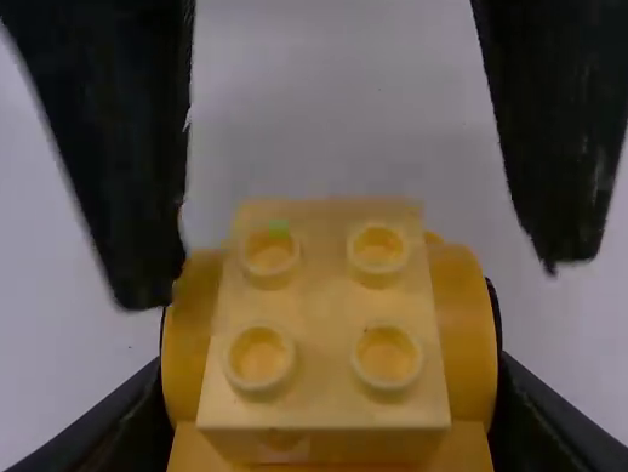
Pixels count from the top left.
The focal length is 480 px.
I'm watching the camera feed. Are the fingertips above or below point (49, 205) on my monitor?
below
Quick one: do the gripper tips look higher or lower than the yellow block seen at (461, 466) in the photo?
higher
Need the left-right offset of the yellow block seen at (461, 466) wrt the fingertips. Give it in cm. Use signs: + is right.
+1.9
